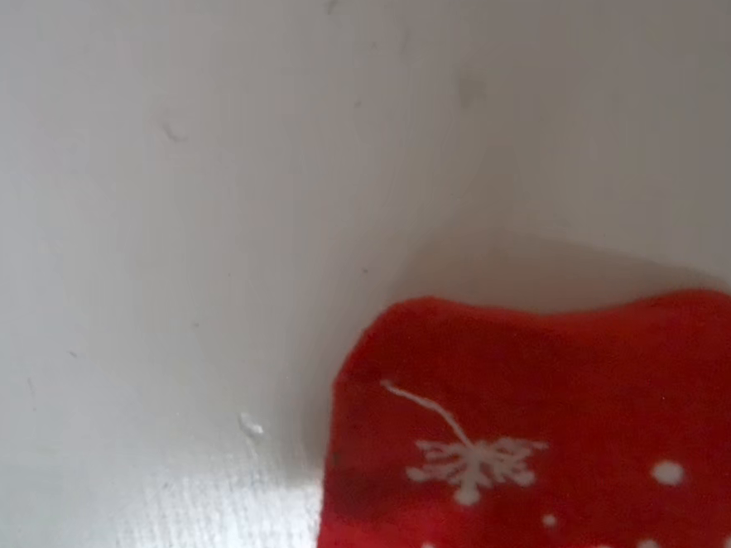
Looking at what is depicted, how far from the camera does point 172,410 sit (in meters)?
0.113

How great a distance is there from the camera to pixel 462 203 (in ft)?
0.351

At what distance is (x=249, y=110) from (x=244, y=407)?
2.15 inches

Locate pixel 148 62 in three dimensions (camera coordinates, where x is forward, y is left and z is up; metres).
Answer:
(0.105, 0.041, 0.036)

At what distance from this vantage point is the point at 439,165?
106mm

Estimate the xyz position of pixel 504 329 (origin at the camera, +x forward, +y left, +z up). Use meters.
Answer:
(0.103, -0.024, -0.010)

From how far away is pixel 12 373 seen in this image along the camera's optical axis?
0.372 feet

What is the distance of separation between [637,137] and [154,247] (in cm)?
9.0

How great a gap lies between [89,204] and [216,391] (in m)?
0.043

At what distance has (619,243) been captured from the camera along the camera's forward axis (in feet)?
0.352

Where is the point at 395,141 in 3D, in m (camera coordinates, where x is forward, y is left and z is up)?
(0.106, -0.005, 0.022)

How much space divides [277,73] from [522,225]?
51mm

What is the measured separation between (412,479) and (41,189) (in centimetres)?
9.1

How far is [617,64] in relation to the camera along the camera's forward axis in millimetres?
104

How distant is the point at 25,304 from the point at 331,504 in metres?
0.076

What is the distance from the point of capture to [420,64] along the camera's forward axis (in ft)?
0.342

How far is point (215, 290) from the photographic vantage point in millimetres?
110

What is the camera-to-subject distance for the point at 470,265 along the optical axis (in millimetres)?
108
